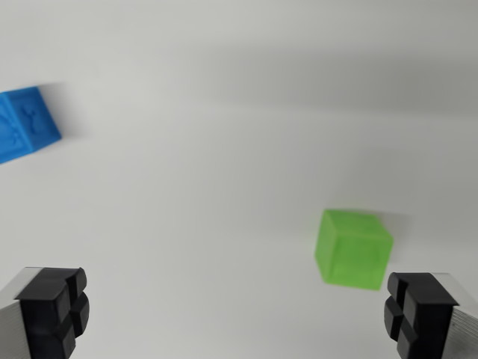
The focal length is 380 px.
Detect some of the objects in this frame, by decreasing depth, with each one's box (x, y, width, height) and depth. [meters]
1. green cube: [315, 209, 78, 81], 0.348 m
2. blue cube: [0, 87, 61, 76], 0.326 m

